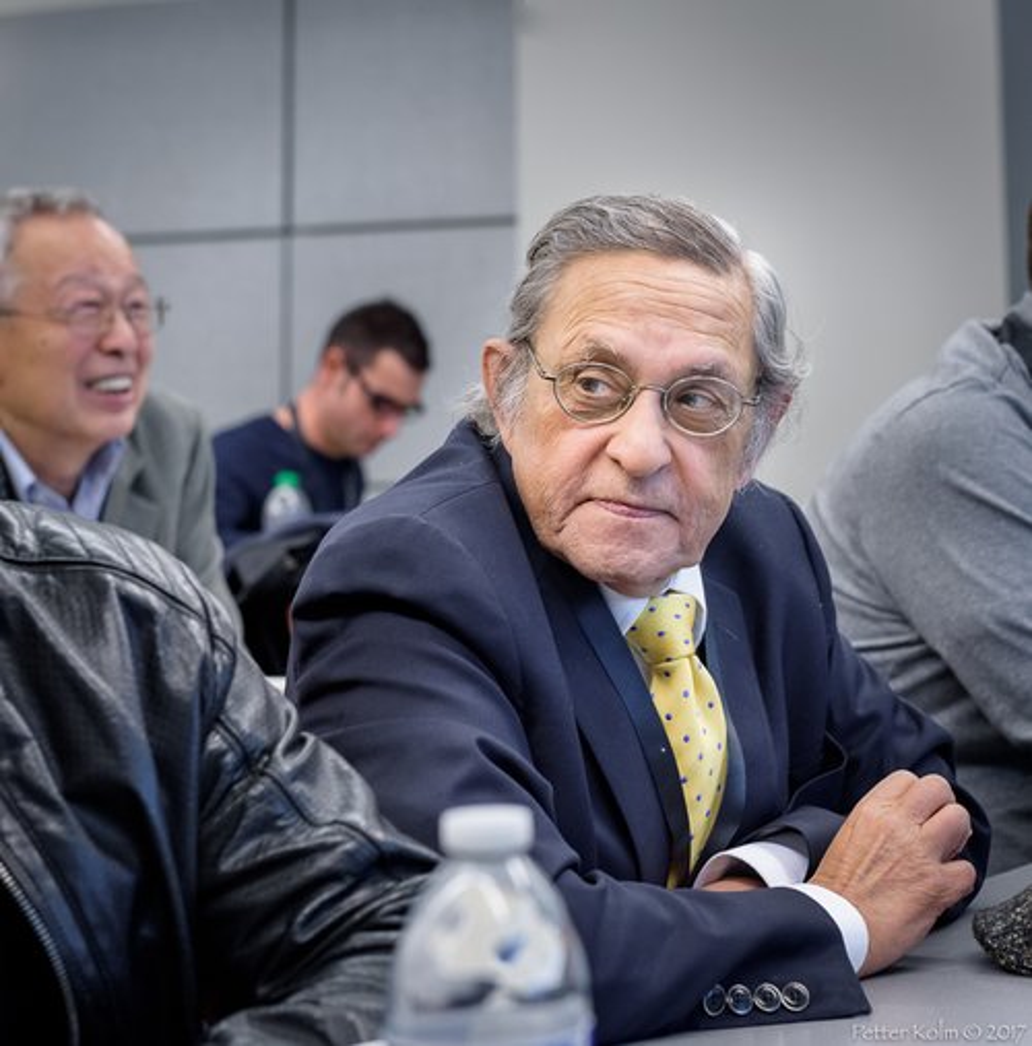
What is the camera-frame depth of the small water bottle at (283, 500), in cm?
410.2
